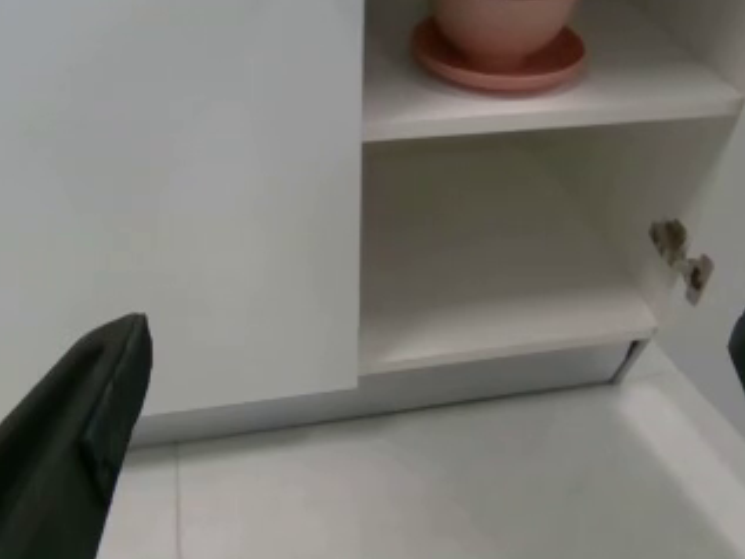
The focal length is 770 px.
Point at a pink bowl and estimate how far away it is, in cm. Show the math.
Position in the image: (485, 17)
Edges: (433, 11), (569, 11)
Apparent span = 569 − 433 = 136 px
Actual span ≈ 11.6 cm
Depth = focal length × actual span ÷ apparent span = 770 × 11.6 ÷ 136 = 65.7 cm
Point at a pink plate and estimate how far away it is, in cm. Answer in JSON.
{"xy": [553, 64], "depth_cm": 66.5}
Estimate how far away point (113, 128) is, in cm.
55.3
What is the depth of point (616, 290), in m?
0.882
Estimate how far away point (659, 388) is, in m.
0.925
